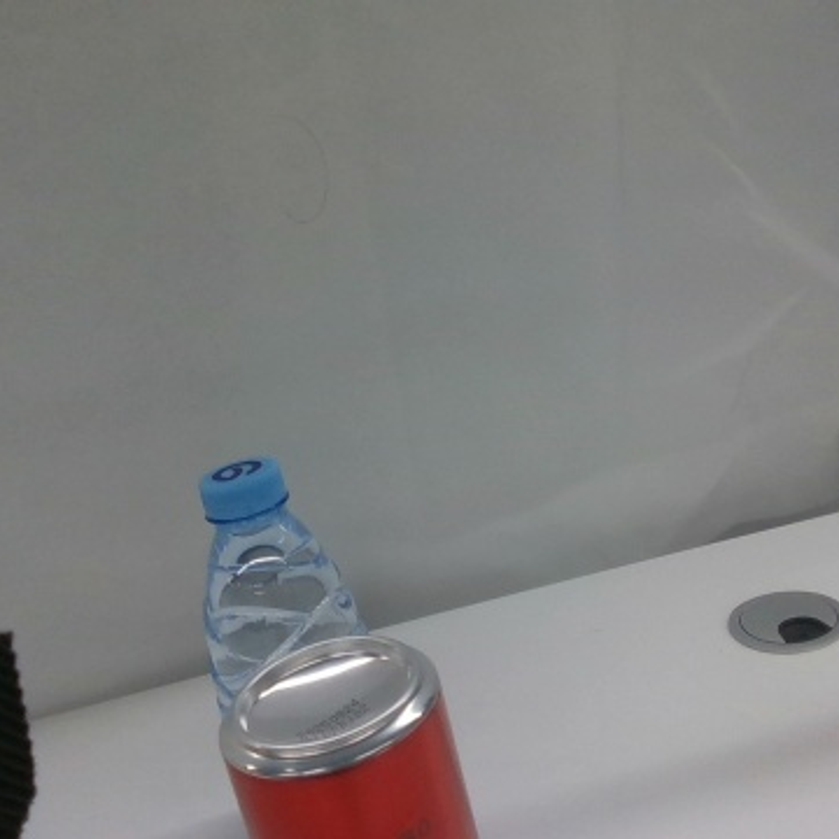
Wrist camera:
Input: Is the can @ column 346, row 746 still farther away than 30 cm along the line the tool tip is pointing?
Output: no
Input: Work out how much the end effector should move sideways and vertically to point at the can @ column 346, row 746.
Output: 3 cm left and 11 cm down
